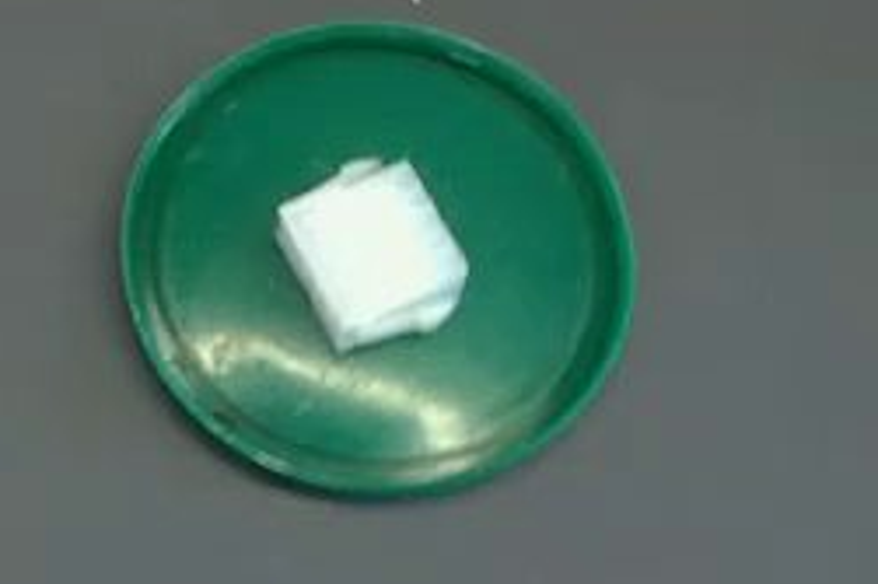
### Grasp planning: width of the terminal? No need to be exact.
3 centimetres

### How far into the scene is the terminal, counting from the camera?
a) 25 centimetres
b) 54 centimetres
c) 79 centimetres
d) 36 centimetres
d)

